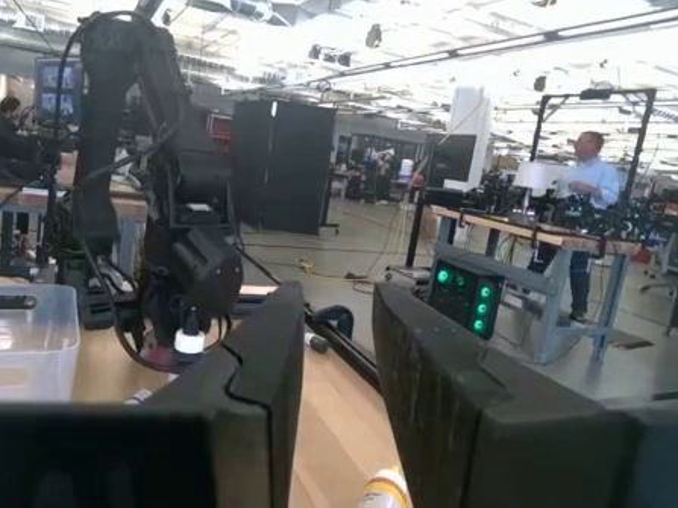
Which way, left or right, would the white cap @ <188, 343> travel in the picture if someone kicked it straight away from the orange-yellow bottle @ <390, 479>?
A. right
B. left
B
From the camera's view, if the gripper moved a little leftward, would the space between it and the white cap @ <188, 343> get smaller or larger?
A. smaller
B. larger
A
If the photo were flipped upside down, which of the white cap @ <188, 343> or the orange-yellow bottle @ <390, 479> would end up nearer the top edge?
A. the white cap
B. the orange-yellow bottle
B
